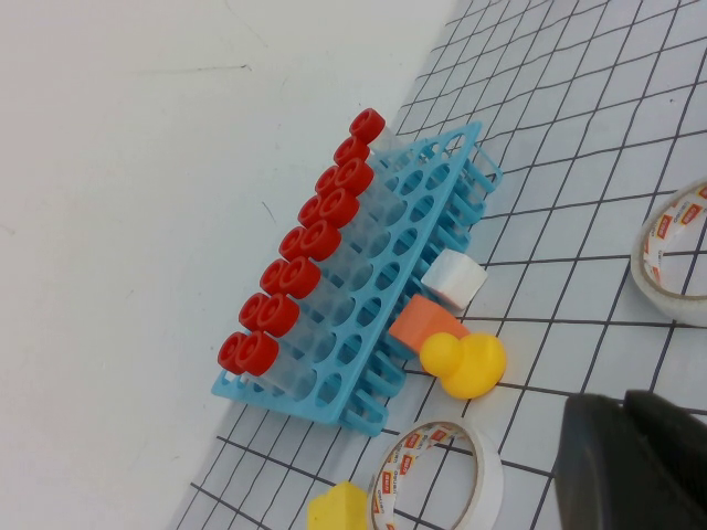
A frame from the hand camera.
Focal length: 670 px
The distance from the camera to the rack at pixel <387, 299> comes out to 48.3 centimetres.
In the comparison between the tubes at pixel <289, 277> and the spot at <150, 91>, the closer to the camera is the tubes at pixel <289, 277>.
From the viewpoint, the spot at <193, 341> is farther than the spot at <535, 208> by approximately 14.7 centimetres.
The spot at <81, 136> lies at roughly 59.6 centimetres from the camera.
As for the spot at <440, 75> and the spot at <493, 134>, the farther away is the spot at <440, 75>.
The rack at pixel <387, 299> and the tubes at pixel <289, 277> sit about 7.3 centimetres from each other.
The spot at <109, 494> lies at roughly 60.1 centimetres from the camera.
